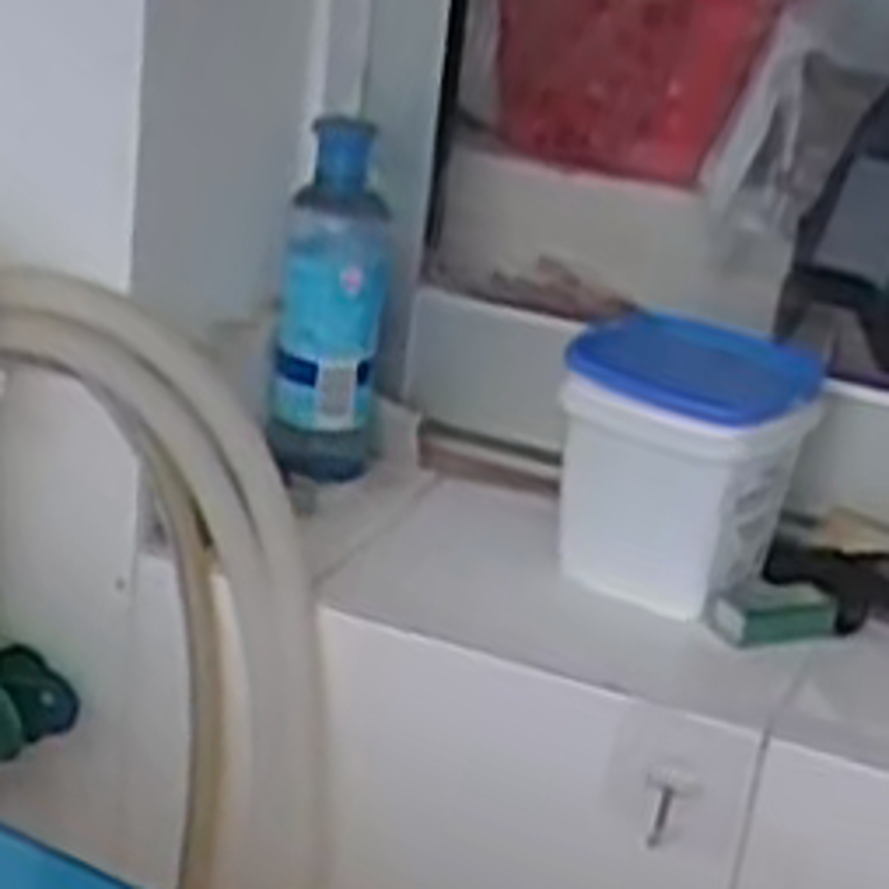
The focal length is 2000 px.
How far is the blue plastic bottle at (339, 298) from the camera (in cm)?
91.7
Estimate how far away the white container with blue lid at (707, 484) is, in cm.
85.9
